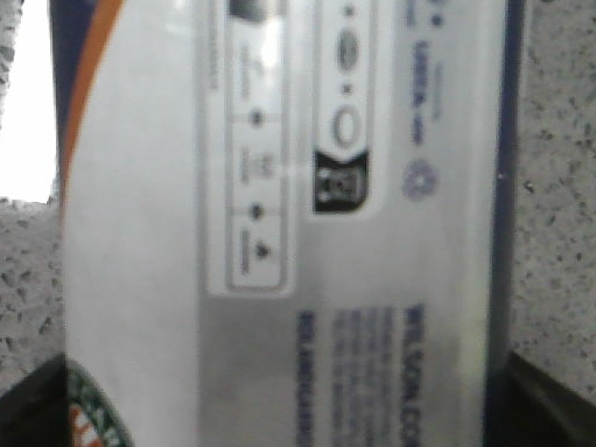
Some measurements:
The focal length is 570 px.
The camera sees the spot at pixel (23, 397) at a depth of 9.1 centimetres.
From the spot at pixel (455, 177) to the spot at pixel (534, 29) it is 9.4 centimetres.
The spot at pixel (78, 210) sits 7.3 centimetres from the camera.
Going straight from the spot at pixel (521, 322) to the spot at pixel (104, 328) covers 12.5 centimetres.
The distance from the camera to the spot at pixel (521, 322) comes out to 16.2 centimetres.
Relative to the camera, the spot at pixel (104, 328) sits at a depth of 7.2 centimetres.
